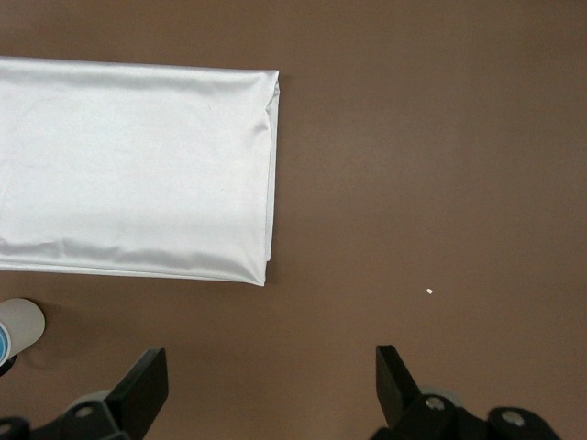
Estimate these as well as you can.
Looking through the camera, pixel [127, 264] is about 60 cm away.
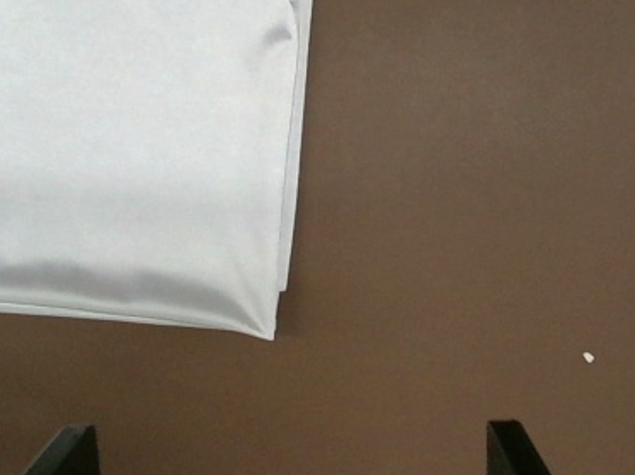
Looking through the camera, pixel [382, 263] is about 58 cm away.
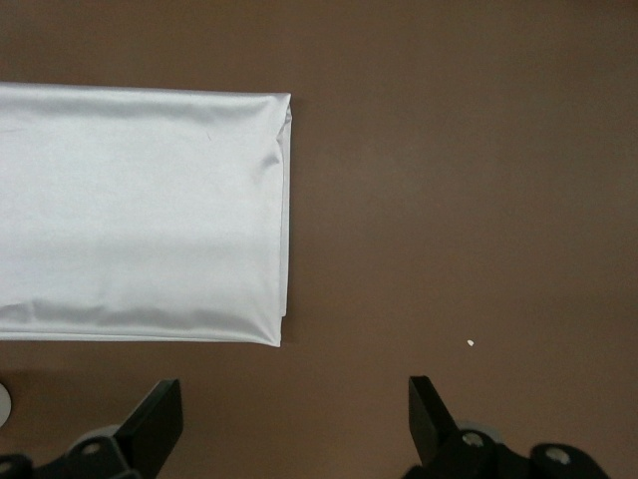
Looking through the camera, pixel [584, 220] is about 57 cm away.
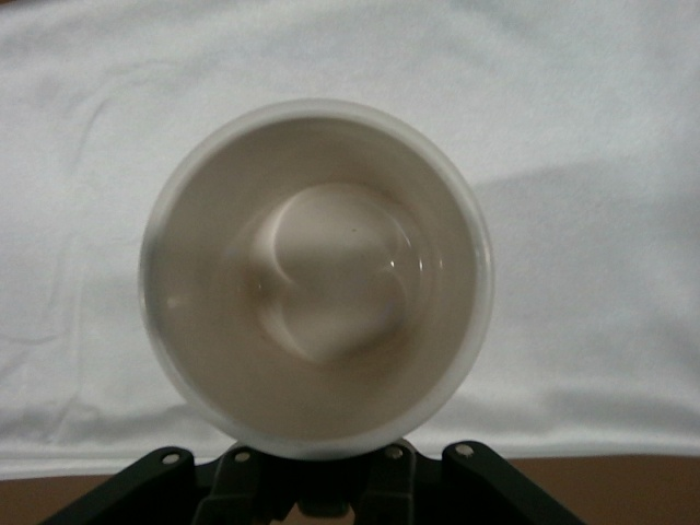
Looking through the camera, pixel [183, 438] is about 31 cm away.
